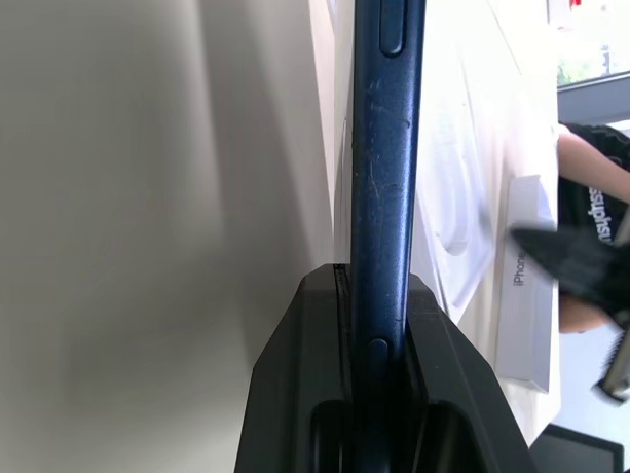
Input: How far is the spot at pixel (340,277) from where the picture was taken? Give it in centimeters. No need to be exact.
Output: 9 centimeters
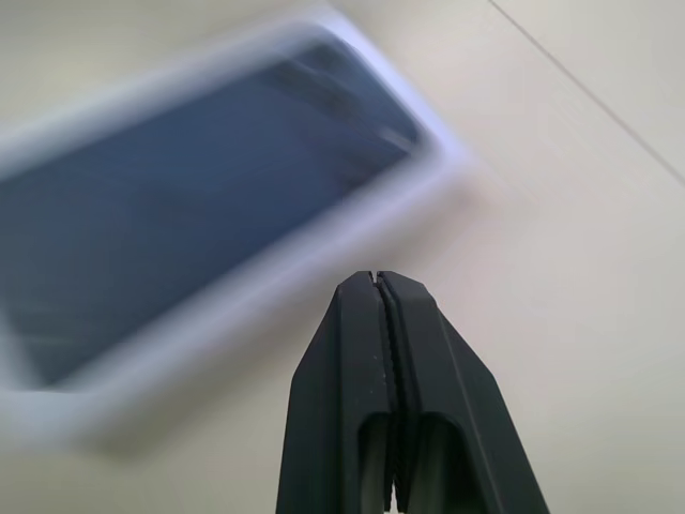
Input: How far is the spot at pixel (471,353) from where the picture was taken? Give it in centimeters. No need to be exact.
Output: 7 centimeters
